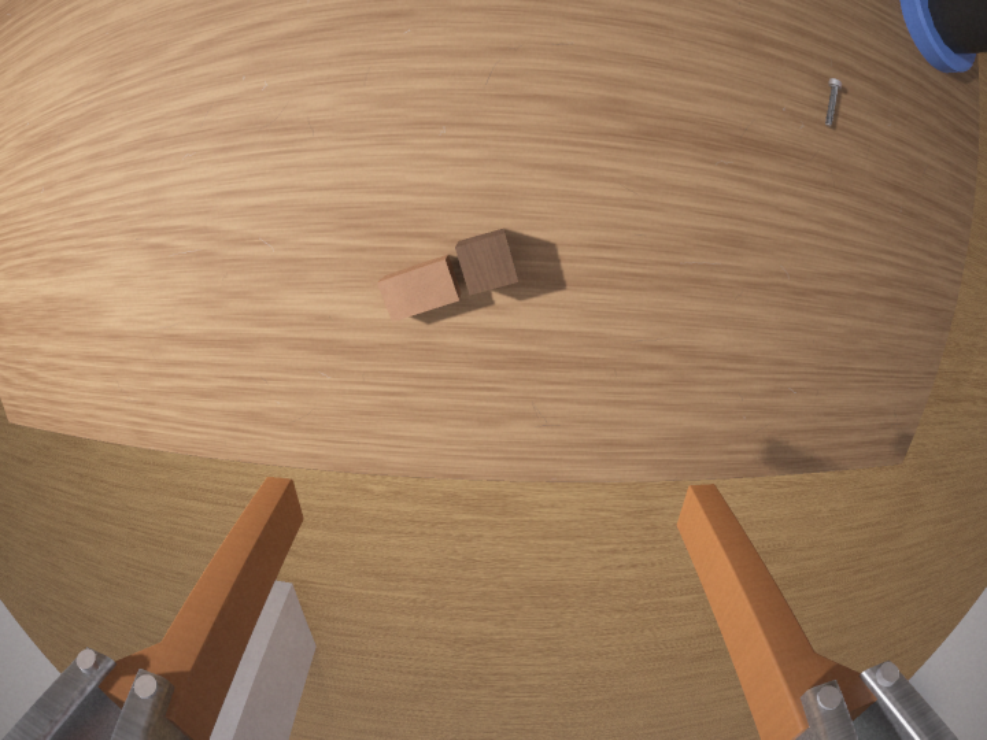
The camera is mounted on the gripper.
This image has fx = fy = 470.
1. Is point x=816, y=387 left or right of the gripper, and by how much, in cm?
25.0 to the right
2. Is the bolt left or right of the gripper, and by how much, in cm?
22.3 to the right
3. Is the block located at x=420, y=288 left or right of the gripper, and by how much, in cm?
4.1 to the left
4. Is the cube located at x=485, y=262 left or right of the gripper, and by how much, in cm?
0.4 to the left
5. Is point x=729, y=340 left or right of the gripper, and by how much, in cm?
15.9 to the right
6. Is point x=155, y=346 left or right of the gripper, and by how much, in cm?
25.4 to the left
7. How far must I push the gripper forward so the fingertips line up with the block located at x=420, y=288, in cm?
16.5
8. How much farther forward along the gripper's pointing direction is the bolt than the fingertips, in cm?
18.2
